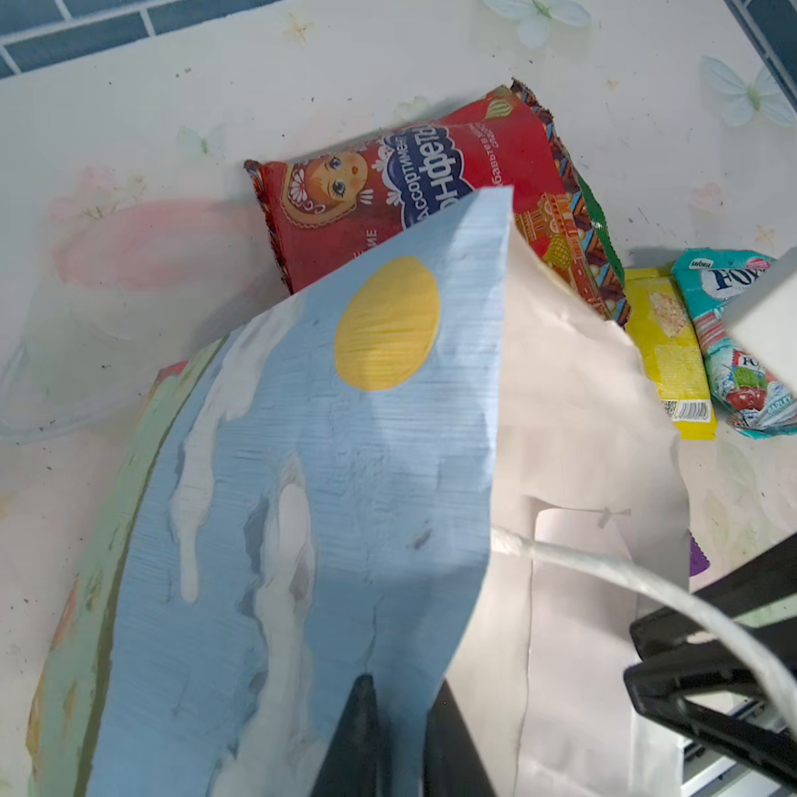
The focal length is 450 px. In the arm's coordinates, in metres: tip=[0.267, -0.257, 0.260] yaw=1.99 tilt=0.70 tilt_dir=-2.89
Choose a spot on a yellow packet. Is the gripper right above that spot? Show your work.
Yellow packet: at (659, 327)
Going straight down, the gripper lands at: (399, 680)
Error right in the picture ≈ 0.250 m
Error up in the picture ≈ 0.184 m
Picture right, in the arm's axes = (cos(yaw), sin(yaw)) = (cos(1.99), sin(1.99)) = (-0.407, 0.913)
Picture up, in the arm's axes = (-sin(yaw), cos(yaw)) = (-0.913, -0.407)
Move = error right × picture right + error up × picture up = 0.250 × (-0.407, 0.913) + 0.184 × (-0.913, -0.407) = (-0.270, 0.153) m
New position = tip + move = (0.267, -0.257) + (-0.270, 0.153) = (-0.003, -0.104) m
Distance to move = √((-0.270)² + 0.153²) = 0.310 m
Lined up (within 0.02 m)? 0.310 ≥ 0.02, so no
